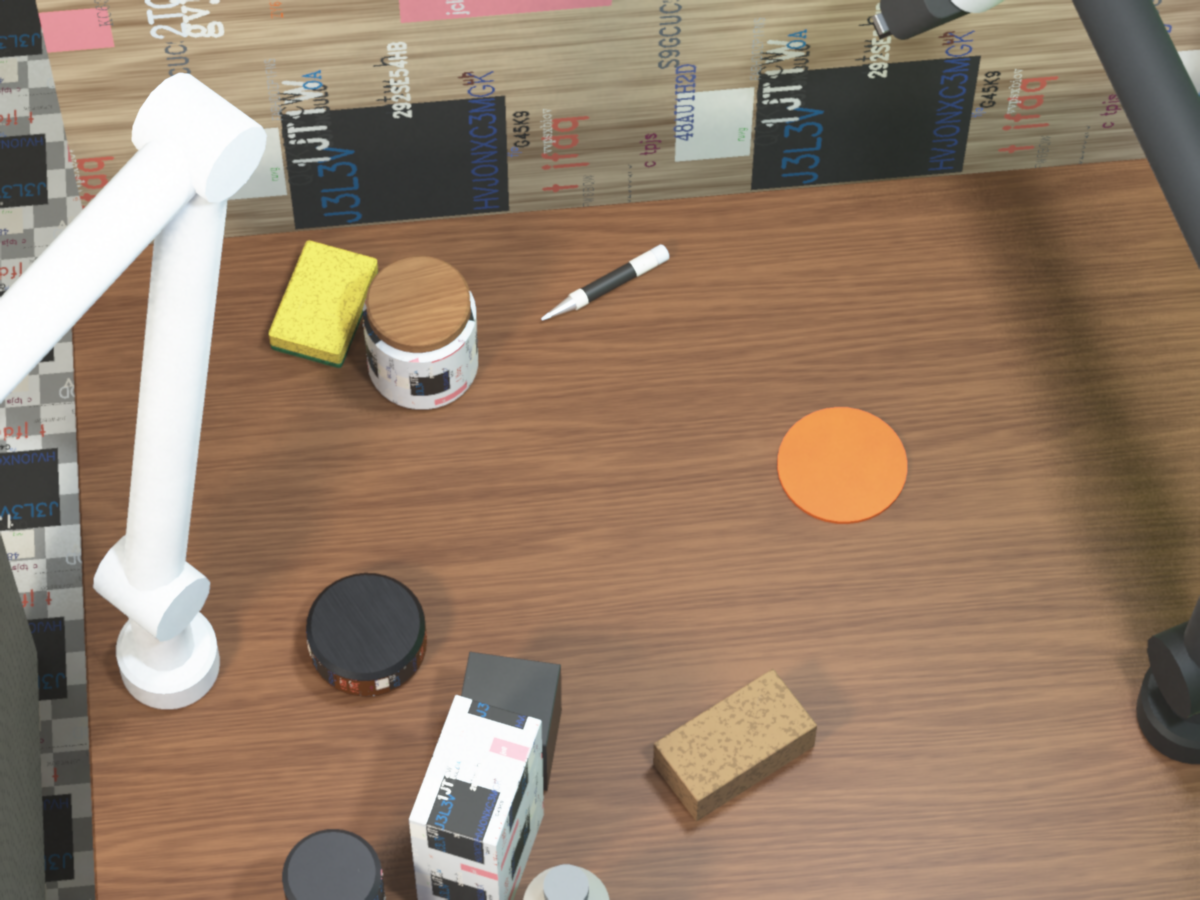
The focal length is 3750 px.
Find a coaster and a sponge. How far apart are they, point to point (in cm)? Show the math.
Coaster: pixel (842, 465), depth ~ 275.4 cm
Sponge: pixel (323, 304), depth ~ 279.4 cm
Offset across the image ~ 40.3 cm
Depth offset = 279.4 - 275.4 = 4.0 cm
Distance = sqrt(offset across the image**2 + depth offset**2) = sqrt(40.3**2 + 4.0**2) = 40.5 cm
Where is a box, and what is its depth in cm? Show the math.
Pixel: (734, 744)
Opposite edges: (670, 785), (799, 703)
Apparent size = sqrt((799 - 670)**2 + (785 - 703)**2) = 153 px
Real size ~ 10.7 cm
Depth = focal length * real size / apparent size = 3750 * 10.7 / 153 = 262.3 cm
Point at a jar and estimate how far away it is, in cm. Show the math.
Pixel: (420, 332)
Opposite edges: (416, 256), (424, 408)
Apparent size = sqrt((424 - 416)**2 + (408 - 256)**2) = 152 px
Real size ~ 11.5 cm
Depth = focal length * real size / apparent size = 3750 * 11.5 / 152 = 283.7 cm
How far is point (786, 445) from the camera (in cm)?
276.2
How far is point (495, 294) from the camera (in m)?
2.827
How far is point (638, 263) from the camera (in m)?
2.825
